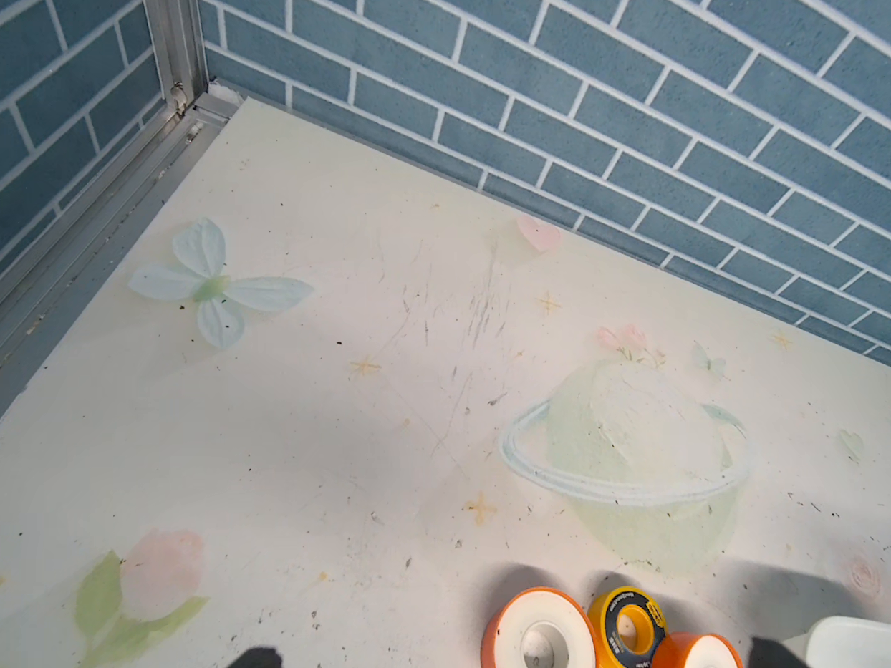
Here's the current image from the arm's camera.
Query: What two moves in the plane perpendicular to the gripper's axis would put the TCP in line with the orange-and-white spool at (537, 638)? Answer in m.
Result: Right: 0.019 m / down: 0.208 m.
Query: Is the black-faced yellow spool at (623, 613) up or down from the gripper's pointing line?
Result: Down.
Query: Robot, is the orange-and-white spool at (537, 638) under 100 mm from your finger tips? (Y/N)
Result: N.
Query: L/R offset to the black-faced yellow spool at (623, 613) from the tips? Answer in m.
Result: Right: 0.083 m.
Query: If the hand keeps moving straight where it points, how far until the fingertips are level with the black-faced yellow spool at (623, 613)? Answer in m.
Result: 0.179 m.
